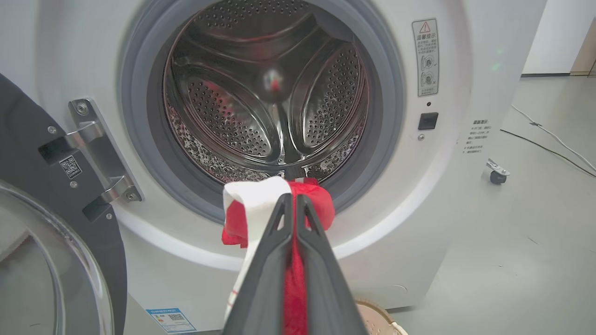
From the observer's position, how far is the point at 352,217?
379mm

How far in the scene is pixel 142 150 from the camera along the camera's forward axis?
0.926 feet

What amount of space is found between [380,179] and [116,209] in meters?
0.386

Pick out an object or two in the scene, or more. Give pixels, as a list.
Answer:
- dark cable (552, 151)

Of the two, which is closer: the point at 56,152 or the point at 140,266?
the point at 56,152

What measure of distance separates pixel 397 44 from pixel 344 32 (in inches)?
2.47

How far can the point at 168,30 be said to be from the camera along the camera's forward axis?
8.51 inches

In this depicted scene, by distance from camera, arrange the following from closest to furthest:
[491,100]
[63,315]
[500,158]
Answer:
[63,315] < [491,100] < [500,158]

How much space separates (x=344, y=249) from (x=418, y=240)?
4.92 inches

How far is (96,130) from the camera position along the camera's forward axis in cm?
25.2

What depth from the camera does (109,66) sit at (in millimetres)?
228

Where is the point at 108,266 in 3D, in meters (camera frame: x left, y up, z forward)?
(0.222, -0.104, 0.257)

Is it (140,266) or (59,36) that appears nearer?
(59,36)

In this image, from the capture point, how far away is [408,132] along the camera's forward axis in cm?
31.2

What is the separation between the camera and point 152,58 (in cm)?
22.8

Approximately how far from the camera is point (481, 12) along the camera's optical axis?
0.225m

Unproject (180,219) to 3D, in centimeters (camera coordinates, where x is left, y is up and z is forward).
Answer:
(18.1, -6.5, 34.9)

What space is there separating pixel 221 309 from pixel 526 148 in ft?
5.383
